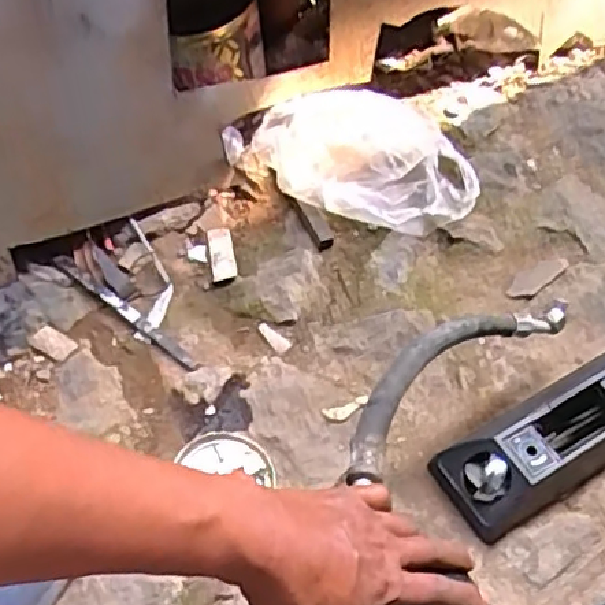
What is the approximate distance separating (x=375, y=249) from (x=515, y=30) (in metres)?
0.451

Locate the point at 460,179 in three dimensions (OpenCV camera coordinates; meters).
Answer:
(0.206, -0.159, 1.020)

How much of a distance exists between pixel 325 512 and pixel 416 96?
824 mm

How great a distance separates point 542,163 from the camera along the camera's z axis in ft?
3.479

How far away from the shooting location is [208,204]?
39.29 inches

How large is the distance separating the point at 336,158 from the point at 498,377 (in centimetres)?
33.4

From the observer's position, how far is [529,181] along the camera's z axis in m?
1.044

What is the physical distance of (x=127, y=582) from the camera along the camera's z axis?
0.699m

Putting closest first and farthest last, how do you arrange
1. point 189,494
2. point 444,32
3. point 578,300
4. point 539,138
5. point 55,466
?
point 55,466 → point 189,494 → point 578,300 → point 539,138 → point 444,32

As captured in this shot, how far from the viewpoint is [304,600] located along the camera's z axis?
0.400 metres

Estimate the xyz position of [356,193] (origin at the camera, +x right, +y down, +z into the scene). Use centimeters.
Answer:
(6.8, -13.6, 98.6)

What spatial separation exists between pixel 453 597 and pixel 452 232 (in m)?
0.601

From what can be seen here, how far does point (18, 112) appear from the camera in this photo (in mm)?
803

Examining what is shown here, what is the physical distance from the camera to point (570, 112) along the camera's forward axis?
1.121 metres

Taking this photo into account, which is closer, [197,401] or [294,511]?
[294,511]

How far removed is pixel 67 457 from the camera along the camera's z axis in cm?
31.9

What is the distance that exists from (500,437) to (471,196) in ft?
1.189

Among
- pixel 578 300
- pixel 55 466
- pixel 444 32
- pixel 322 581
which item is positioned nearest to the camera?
pixel 55 466

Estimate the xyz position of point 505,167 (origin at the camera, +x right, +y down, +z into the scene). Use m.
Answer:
(0.274, -0.181, 1.058)

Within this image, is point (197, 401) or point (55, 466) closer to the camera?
point (55, 466)

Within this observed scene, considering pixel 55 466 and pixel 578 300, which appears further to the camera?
pixel 578 300

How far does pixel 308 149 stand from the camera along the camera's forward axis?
3.176 ft

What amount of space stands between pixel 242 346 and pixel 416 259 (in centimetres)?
24.2
